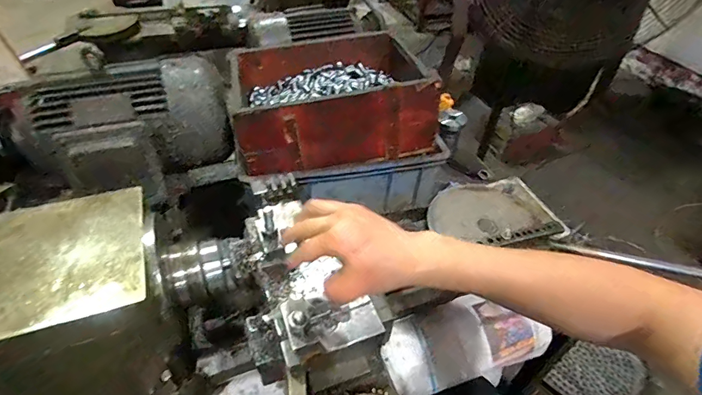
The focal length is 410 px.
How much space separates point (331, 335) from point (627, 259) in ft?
1.66

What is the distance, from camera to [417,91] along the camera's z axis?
0.68m

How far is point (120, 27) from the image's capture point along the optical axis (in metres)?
1.18

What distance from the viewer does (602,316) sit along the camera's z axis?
34.1 cm

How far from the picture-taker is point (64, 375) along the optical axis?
372 mm

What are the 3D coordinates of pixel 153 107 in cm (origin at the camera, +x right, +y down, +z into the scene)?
(-31.1, -14.2, 63.8)

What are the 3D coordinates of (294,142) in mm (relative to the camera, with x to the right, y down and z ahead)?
(-96, -93, 686)

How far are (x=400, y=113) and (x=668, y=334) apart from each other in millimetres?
491

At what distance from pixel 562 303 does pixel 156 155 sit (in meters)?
0.60

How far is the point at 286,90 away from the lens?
0.82 meters

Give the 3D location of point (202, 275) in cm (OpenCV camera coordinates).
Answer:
(-16.3, 8.5, 44.6)

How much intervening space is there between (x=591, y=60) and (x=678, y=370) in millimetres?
2480

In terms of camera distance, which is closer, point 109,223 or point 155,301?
point 155,301

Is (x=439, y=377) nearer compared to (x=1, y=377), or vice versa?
(x=1, y=377)

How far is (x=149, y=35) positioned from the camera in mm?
1176

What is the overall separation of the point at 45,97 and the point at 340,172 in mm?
473

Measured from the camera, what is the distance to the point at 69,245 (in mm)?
398

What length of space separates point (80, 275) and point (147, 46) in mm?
1018

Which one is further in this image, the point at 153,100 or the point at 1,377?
the point at 153,100

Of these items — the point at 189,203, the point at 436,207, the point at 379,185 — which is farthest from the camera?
the point at 189,203

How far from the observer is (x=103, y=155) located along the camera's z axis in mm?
594

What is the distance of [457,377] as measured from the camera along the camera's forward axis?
2.024ft

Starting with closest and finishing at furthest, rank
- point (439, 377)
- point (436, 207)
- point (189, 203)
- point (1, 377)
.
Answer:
point (1, 377) → point (439, 377) → point (436, 207) → point (189, 203)
